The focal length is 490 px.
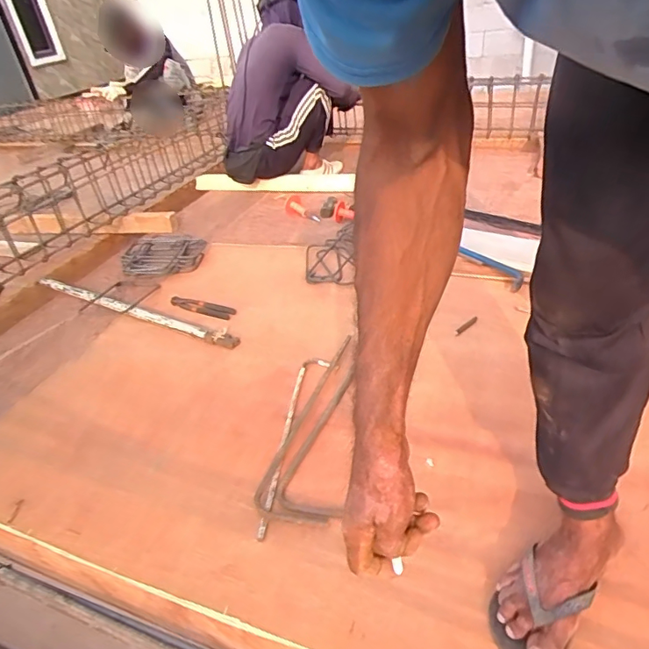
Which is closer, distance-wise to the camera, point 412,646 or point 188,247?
point 412,646

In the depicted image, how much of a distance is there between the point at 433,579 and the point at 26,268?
153.4 centimetres

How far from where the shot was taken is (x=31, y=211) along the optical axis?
1.809 meters

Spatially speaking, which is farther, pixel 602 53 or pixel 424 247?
pixel 424 247

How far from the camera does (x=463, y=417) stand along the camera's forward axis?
97.4cm

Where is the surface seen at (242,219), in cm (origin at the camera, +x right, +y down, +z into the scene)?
(-34.4, -43.9, 205.7)

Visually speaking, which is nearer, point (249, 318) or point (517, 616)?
point (517, 616)

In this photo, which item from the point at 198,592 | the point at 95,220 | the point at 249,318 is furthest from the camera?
the point at 95,220

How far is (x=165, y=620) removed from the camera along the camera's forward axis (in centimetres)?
82.4

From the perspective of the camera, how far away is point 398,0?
0.809 ft

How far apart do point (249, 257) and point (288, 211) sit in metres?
0.429

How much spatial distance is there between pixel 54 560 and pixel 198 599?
0.998 ft

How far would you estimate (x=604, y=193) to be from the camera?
18.32 inches

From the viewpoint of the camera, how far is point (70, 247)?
71.52 inches

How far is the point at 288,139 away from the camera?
87.70 inches

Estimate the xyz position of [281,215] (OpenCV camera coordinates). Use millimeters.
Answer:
(-181, -455, 2048)

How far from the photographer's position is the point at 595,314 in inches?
19.23

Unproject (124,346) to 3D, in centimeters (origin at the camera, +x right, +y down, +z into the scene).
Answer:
(-52.7, 5.9, 129.2)

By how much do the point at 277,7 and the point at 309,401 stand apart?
2245 mm

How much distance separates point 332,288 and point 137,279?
64.5 cm

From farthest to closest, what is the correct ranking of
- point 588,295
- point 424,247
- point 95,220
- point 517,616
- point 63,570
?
point 95,220, point 63,570, point 517,616, point 588,295, point 424,247

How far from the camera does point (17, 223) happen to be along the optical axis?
1.752m

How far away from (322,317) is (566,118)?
0.922 m
